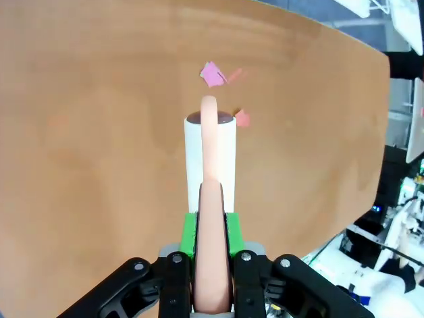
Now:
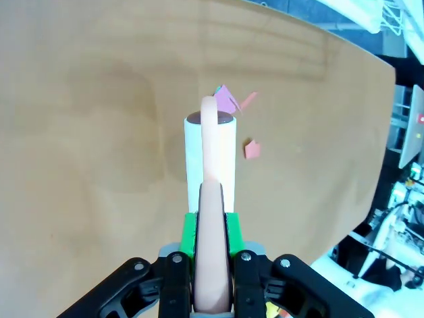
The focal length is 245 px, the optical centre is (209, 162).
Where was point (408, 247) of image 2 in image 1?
[422, 249]
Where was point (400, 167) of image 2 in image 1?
[407, 161]
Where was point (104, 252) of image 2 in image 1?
[108, 206]
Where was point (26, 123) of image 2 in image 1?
[50, 86]
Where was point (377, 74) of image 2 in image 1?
[367, 61]
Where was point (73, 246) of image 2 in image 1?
[80, 197]
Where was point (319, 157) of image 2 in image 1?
[312, 134]
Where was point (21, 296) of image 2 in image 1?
[29, 248]
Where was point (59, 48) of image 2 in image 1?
[78, 30]
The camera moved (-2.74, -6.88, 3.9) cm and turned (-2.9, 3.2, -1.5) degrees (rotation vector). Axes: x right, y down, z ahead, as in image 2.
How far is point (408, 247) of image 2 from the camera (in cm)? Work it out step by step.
Same point in image 1: (422, 249)
Lens distortion: too large to triangulate
Depth by eye ≈ 300.2 cm
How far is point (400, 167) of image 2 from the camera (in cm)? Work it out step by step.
Same point in image 1: (407, 161)
Lens distortion: too large to triangulate
Depth by eye ≈ 132.5 cm
